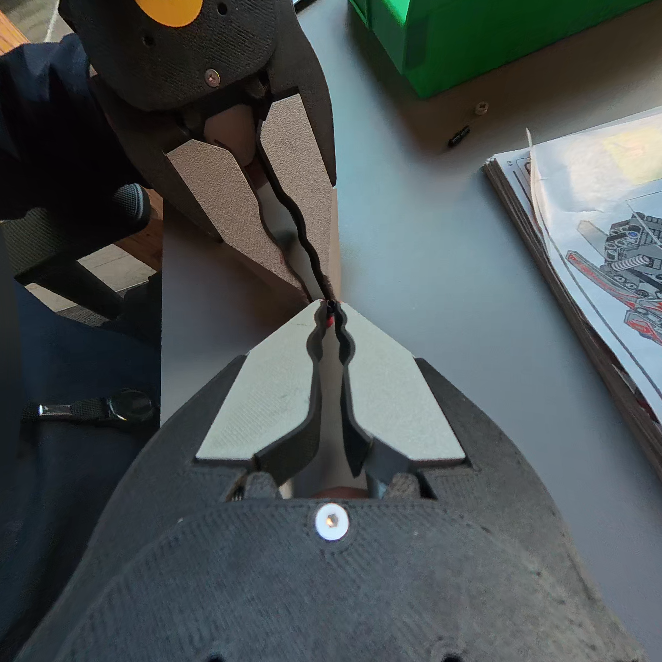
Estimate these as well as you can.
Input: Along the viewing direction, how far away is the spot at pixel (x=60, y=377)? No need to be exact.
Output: Depth: 0.19m.
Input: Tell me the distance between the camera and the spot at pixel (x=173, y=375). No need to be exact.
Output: Approximately 0.18m.
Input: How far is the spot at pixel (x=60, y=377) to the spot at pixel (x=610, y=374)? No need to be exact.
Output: I get 0.32m.
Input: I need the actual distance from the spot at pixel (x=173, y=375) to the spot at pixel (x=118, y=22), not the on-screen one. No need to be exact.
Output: Roughly 0.16m.
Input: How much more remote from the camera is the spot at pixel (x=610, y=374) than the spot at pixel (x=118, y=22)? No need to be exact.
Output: I'd say 0.02m.
